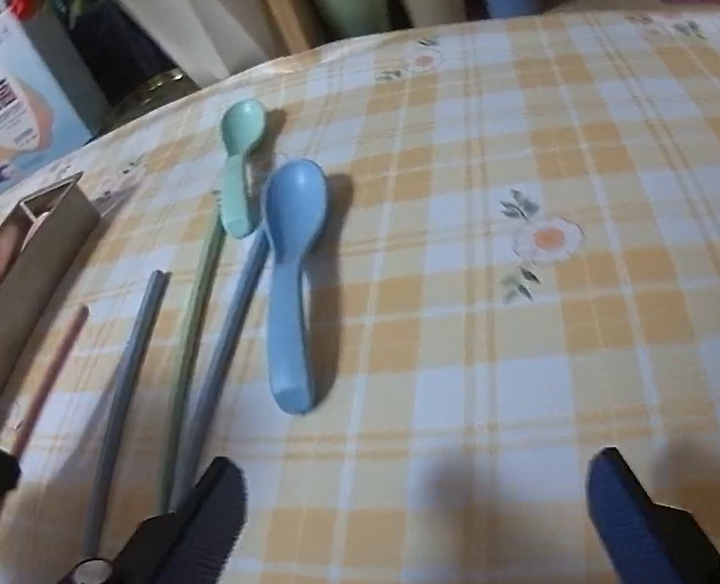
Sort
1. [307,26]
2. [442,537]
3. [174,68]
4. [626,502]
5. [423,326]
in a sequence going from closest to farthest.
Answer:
[626,502]
[442,537]
[423,326]
[307,26]
[174,68]

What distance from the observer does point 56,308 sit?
32.3 centimetres

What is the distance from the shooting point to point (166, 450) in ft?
0.683

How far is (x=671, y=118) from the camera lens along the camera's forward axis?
25.1cm

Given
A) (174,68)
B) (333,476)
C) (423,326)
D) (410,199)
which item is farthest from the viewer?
(174,68)

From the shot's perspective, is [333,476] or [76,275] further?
[76,275]

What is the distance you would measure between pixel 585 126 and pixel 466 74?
4.51 inches

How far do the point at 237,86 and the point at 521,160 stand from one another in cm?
29.4

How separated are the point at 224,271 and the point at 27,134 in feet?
1.920

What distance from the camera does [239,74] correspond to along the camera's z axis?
472 mm

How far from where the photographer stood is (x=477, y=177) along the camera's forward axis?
0.261m

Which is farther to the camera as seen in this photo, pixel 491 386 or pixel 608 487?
pixel 491 386

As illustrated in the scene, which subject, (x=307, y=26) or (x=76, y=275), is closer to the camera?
(x=76, y=275)

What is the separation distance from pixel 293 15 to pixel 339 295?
29.9 cm

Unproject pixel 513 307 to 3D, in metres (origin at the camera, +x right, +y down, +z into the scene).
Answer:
(0.059, 0.006, 0.200)

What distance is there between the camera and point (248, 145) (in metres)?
0.341

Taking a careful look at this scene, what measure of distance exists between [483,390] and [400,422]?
31 mm

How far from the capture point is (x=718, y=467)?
0.426 feet

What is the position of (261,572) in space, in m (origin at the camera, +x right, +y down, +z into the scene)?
(-0.035, 0.094, 0.160)

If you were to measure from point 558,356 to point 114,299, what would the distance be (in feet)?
0.831

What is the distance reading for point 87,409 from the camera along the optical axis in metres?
0.244

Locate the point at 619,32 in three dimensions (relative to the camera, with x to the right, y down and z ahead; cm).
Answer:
(19.4, -20.7, 34.1)

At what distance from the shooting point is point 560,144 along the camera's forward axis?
0.261m
